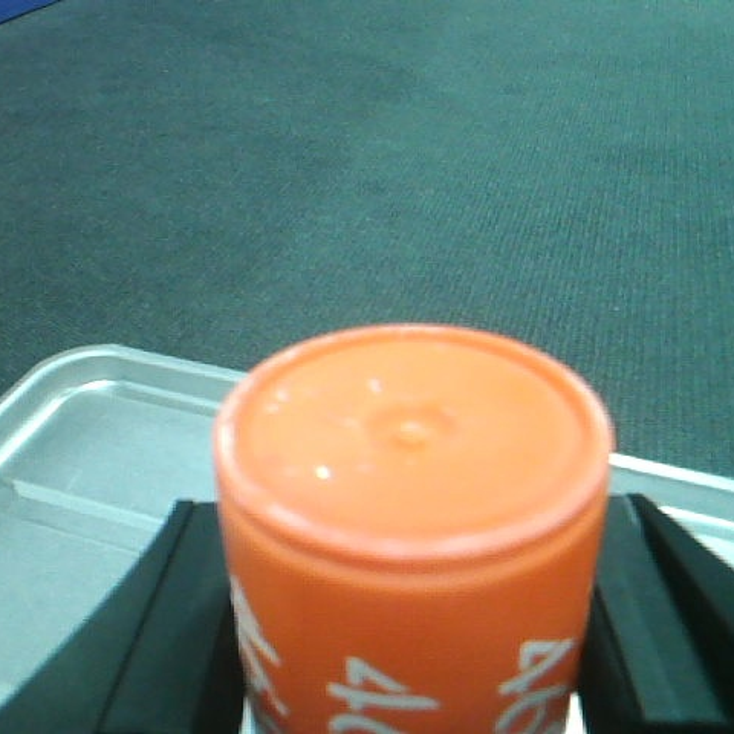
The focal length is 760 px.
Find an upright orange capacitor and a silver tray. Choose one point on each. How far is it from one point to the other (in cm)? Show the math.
Upright orange capacitor: at (415, 503), depth: about 7.1 cm
Silver tray: at (48, 459), depth: about 18.3 cm
Difference across the image: about 8.6 cm
Depth difference = 18.3 - 7.1 = 11.2 cm
Total distance = sqrt(difference across the image^2 + depth difference^2) = sqrt(8.6^2 + 11.2^2) = 14.1 cm
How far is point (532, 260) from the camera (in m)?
0.268
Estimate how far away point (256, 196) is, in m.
0.300
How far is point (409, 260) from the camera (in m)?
0.265
